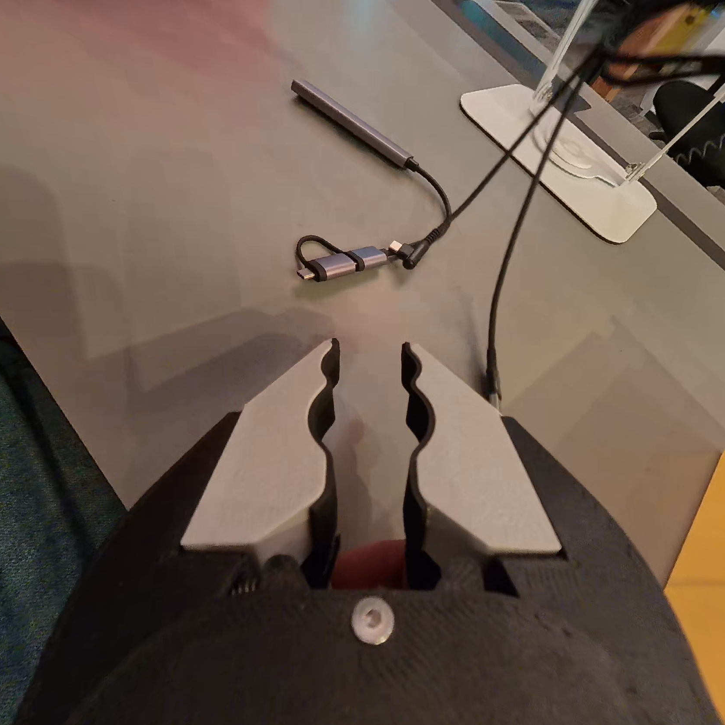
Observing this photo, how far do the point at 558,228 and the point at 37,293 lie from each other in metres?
0.372

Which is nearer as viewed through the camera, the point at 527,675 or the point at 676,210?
the point at 527,675

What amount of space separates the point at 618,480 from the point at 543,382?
71 millimetres

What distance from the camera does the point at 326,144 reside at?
0.895 feet

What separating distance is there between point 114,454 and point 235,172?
181 millimetres

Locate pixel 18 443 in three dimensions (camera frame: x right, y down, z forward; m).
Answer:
(-0.161, 0.039, 0.167)

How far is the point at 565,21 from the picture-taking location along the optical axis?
358.4cm

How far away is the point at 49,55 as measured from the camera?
0.227 meters

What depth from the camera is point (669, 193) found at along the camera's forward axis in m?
0.451

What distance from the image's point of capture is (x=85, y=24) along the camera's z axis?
0.823 ft

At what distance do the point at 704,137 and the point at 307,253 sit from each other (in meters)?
1.728

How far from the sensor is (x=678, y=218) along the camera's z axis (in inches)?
16.58

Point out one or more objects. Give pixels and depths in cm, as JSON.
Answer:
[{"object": "big grey desk", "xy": [179, 165], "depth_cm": 21.7}]

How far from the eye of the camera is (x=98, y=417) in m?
0.140

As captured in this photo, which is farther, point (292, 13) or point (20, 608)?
point (292, 13)

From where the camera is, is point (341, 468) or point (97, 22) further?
point (97, 22)

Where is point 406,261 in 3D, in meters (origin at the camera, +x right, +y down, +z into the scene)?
(0.029, -0.063, 0.227)

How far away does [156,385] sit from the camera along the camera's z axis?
0.501 feet
